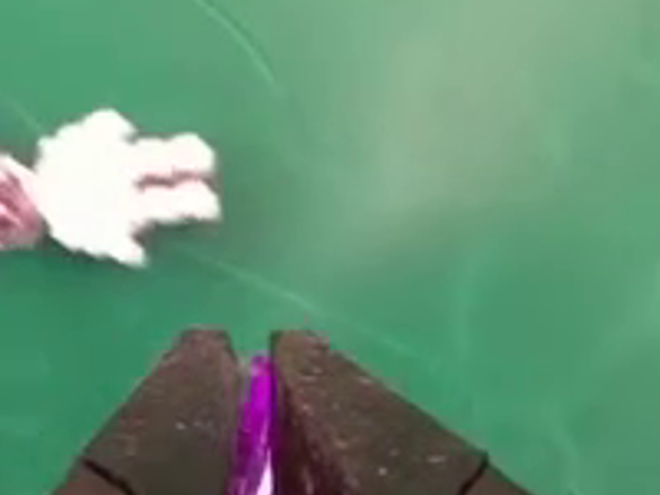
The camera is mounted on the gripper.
[request] Roughly how far is point (602,193) from point (193,186) in the actual scene?
[reply] ~6.2 cm
[request] Please report the distance between the lens and point (123,391).
[reply] ~15.4 cm
[request] distance from camera to point (344,282)?
[reply] ~15.9 cm
[request] What depth would a depth sensor at the camera report for point (67,288)?
[reply] ~15.1 cm
[request] the camera and point (193,186) less than 7 cm apart? (yes/no)
[reply] no
[request] At what distance from the camera does point (457,166) appear?
[reply] ~16.2 cm
[request] Need depth of point (28,64) from the camera.
[reply] ~14.7 cm
[request] How far back from the lens is point (602,193)?
[reply] ~16.6 cm
